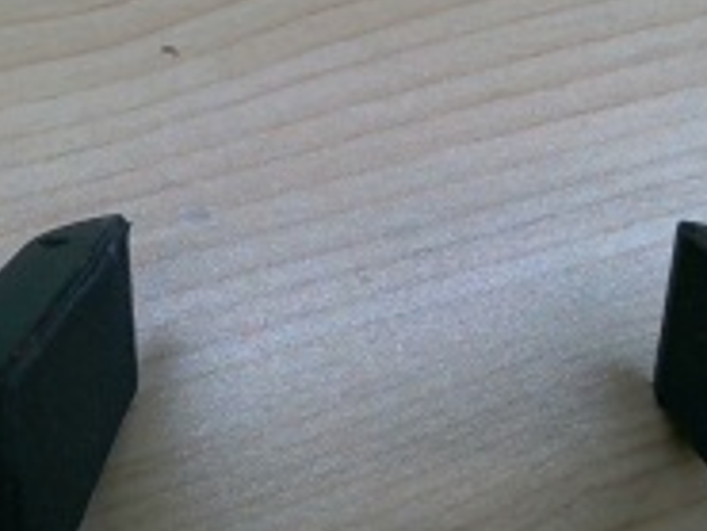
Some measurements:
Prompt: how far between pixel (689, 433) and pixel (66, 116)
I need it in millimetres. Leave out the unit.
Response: 98

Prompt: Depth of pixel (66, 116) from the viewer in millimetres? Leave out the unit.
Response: 126

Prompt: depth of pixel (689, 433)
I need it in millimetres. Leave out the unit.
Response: 97

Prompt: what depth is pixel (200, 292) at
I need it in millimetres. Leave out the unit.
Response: 114

